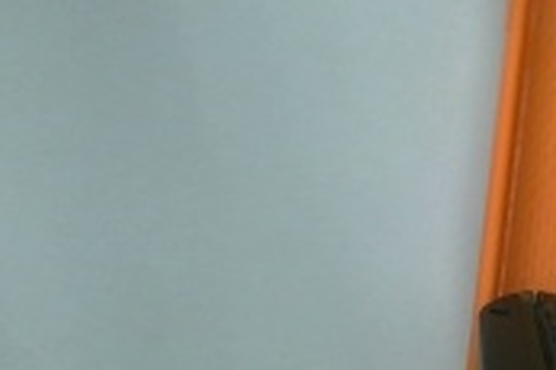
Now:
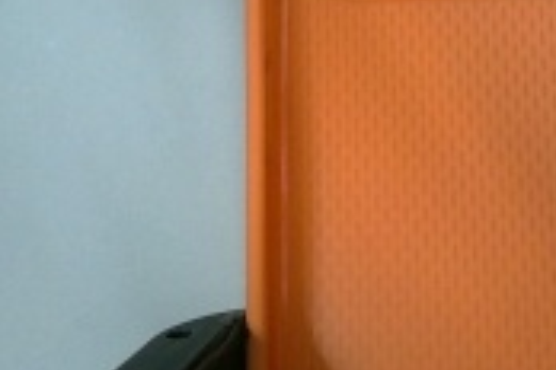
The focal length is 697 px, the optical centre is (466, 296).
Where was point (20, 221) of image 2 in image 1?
[279, 96]
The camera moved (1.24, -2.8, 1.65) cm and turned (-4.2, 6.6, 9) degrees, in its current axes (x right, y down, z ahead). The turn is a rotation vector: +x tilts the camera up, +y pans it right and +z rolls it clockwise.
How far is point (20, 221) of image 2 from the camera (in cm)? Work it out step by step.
Same point in image 1: (279, 96)
Lens distortion: small
Without the rotation = (279, 96) rotated by (4.2, -6.6, -9) degrees = (149, 71)
Parallax in y = 71 - 221 = -150 px
Pixels from centre = 71 - 296 = -225 px
Depth = (focal length · move down - pixels from centre · move ahead) / parallax = (697 · (-2.8) - (-225) · 1.65) / (-150) = (-1951.6 - (-371.25)) / (-150) = -1580.35 / (-150) = 10.5 cm
